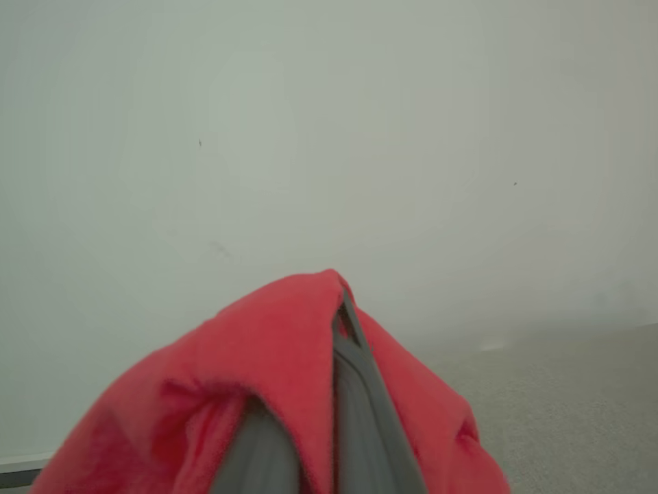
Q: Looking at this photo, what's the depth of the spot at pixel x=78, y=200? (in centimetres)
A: 45
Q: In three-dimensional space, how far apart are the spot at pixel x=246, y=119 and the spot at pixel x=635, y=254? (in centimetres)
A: 87
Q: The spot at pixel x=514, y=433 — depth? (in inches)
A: 10
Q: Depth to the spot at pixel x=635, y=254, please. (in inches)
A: 29
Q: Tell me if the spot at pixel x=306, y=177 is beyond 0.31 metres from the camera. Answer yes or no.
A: yes
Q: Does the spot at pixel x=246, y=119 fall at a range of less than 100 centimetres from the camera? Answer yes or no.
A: yes
